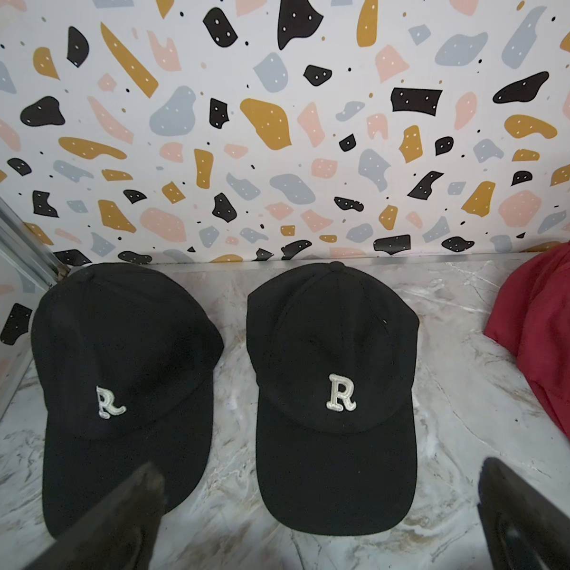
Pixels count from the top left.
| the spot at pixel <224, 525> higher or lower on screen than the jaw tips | lower |
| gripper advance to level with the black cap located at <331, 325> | 19.2 cm |
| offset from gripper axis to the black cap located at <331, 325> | right 1.3 cm, down 7.0 cm |
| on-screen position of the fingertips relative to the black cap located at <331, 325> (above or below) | below |
